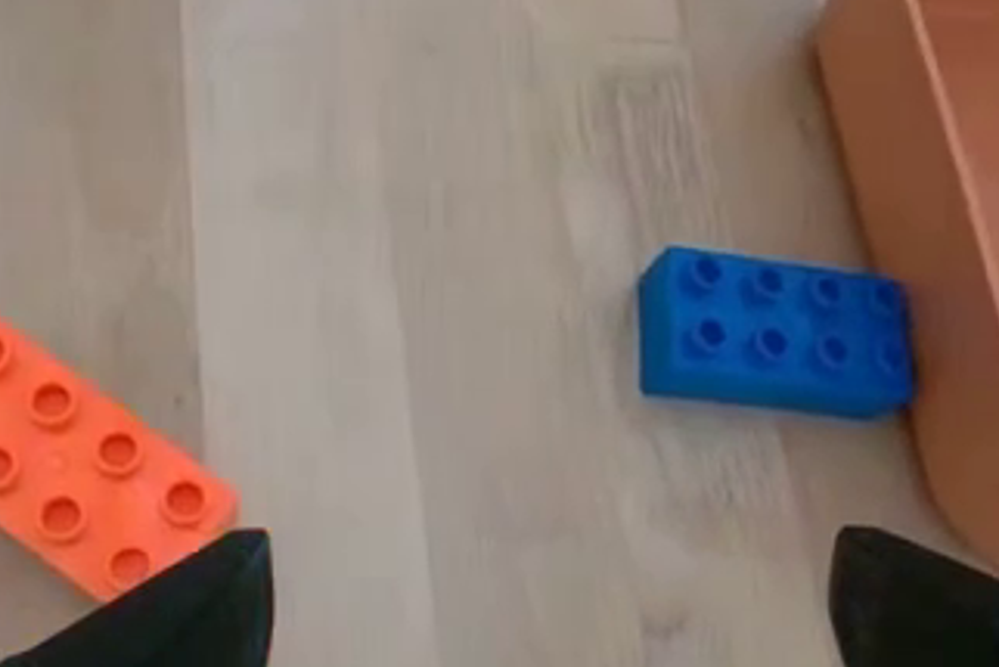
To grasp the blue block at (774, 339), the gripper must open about 0.035 meters.
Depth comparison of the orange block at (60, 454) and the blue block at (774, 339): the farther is the blue block.
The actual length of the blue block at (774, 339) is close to 0.066 meters.
